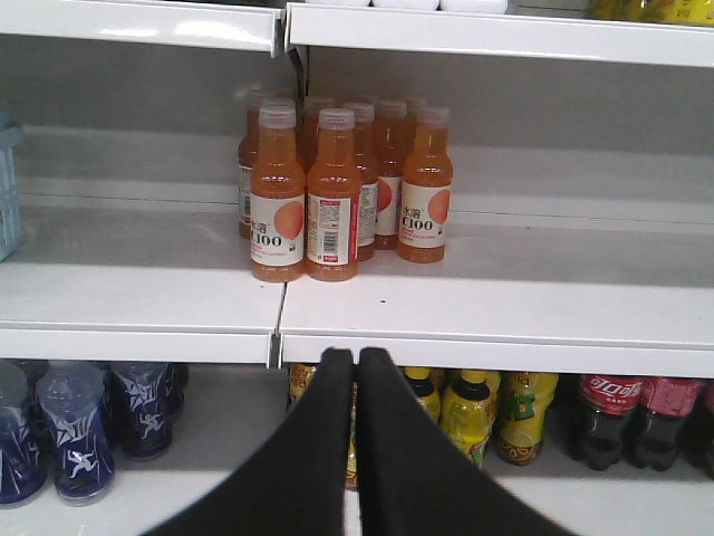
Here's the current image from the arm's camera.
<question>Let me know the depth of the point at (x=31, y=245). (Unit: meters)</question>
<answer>0.701 meters from the camera.</answer>
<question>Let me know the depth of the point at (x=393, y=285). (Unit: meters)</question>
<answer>0.661 meters from the camera.</answer>
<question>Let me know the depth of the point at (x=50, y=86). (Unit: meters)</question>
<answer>0.777 meters from the camera.</answer>
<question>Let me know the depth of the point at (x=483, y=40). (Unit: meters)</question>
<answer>0.440 meters from the camera.</answer>
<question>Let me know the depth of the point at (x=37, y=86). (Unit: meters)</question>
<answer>0.776 meters from the camera.</answer>
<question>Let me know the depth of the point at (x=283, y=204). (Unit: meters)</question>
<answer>0.610 meters from the camera.</answer>
